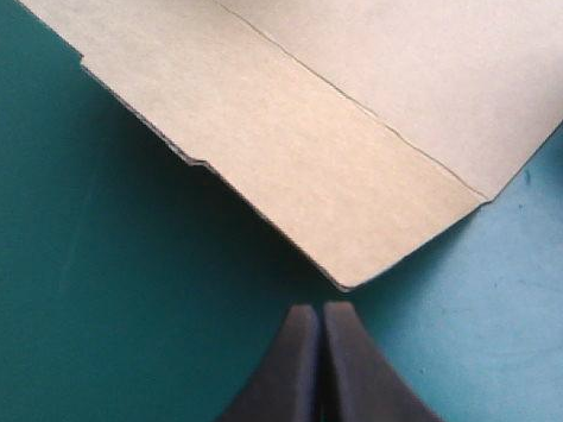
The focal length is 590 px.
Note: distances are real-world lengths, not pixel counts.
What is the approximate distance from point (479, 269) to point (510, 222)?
23 mm

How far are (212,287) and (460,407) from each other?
10.7 centimetres

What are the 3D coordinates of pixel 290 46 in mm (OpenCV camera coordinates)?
(4, -78, 279)

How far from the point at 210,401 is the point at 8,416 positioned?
8.3cm

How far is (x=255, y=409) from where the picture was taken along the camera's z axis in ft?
0.263

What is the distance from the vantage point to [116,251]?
0.856 feet

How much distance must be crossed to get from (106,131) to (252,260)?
0.327 feet

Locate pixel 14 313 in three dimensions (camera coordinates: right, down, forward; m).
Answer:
(-0.113, 0.043, 0.260)

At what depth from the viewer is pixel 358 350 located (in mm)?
95

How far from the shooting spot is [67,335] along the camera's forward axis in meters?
0.252

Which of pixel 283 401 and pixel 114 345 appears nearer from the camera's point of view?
pixel 283 401

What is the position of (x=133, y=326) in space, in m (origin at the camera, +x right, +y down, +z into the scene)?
(-0.060, 0.047, 0.247)

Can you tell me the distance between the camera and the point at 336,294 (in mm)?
234

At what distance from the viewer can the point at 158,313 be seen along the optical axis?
0.247 meters

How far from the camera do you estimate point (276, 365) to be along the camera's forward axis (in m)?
0.092

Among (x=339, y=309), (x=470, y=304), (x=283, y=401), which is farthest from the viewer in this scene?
(x=470, y=304)

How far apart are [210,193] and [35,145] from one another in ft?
0.309

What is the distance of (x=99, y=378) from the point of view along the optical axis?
0.243m

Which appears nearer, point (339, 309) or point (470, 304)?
point (339, 309)

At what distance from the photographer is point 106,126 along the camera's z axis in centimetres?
28.5

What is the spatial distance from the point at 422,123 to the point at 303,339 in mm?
172

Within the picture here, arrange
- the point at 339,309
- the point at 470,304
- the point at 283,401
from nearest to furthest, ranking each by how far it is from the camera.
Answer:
the point at 283,401
the point at 339,309
the point at 470,304

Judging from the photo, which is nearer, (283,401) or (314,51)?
(283,401)
